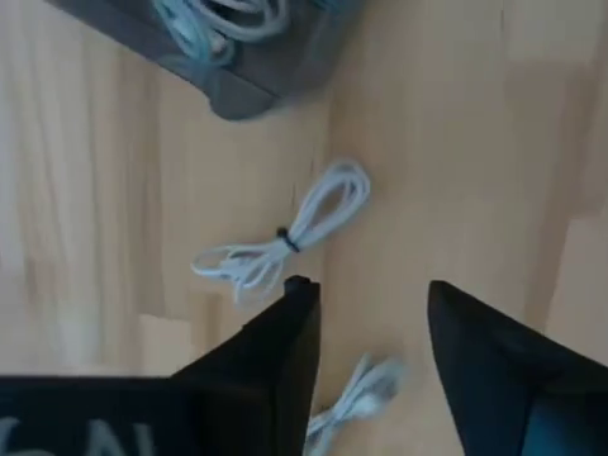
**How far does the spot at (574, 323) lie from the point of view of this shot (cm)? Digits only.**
22.6

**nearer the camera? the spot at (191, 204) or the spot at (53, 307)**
spot at (191, 204)

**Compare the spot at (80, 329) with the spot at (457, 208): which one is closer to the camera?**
spot at (457, 208)

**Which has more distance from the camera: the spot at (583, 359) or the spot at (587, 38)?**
spot at (587, 38)

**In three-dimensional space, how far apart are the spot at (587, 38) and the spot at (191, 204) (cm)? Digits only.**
24.7

